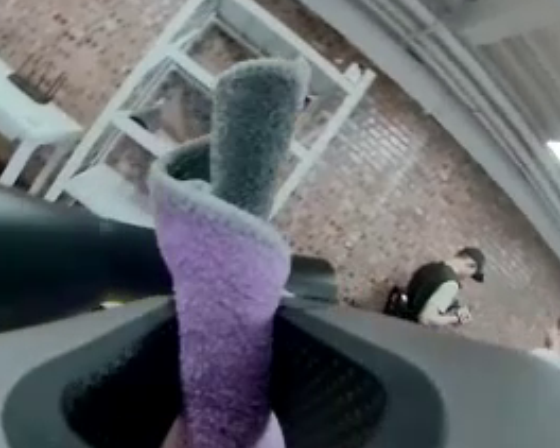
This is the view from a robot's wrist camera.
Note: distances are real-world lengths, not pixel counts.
Input: Quick check: how far is the spot at <351, 238> from the spot at <474, 77>? A rough figure will do. Answer in a sentence.
Output: The distance of the spot at <351, 238> from the spot at <474, 77> is about 1.5 m.
Input: How far away does the spot at <107, 54> sit from the point where this was shot? A rough figure will do. Answer in a sentence.
Output: The depth of the spot at <107, 54> is 1.8 m.
Input: What's the depth to the spot at <105, 41>? A rough figure will do. Answer in a sentence.
Output: Measured from the camera, the spot at <105, 41> is 1.7 m away.
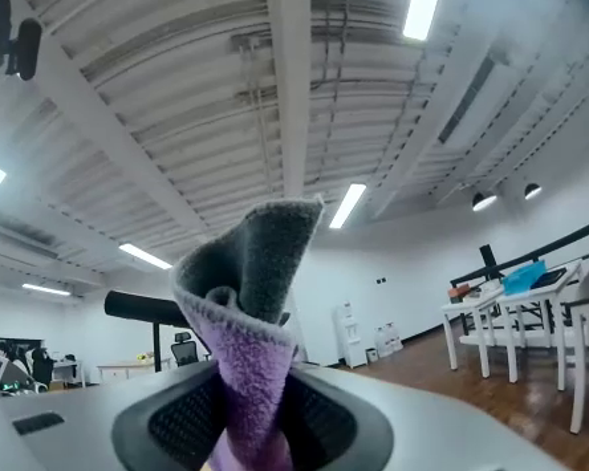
Input: Quick check: how far is the cloth at <250, 366> from the spot at <378, 235>? A rough figure will do. Answer in a sentence.
Output: The distance of the cloth at <250, 366> from the spot at <378, 235> is about 4.5 m.
Input: How far away does the spot at <174, 93> sit from the point where this was shot? A rough figure will do. Answer in a sentence.
Output: The depth of the spot at <174, 93> is 1.3 m.
Input: What's the depth to the spot at <232, 165>? A rough figure will do. Answer in a sentence.
Output: Measured from the camera, the spot at <232, 165> is 2.3 m away.
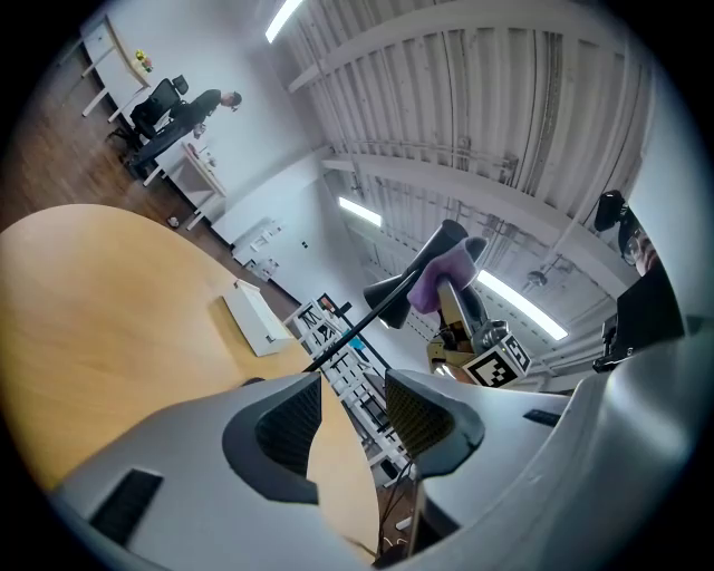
Input: Quick check: how far is the spot at <403, 248> from the cloth at <443, 270>? A rough figure will do. Answer in a sentence.
Output: The distance of the spot at <403, 248> from the cloth at <443, 270> is about 3.5 m.
Input: How far away does the cloth at <443, 270> sit from the point where this was shot? A rough figure will do. Answer in a sentence.
Output: The depth of the cloth at <443, 270> is 0.2 m.
Input: What's the depth to the spot at <417, 342>? A rough figure will do. Answer in a sentence.
Output: Measured from the camera, the spot at <417, 342> is 4.3 m away.
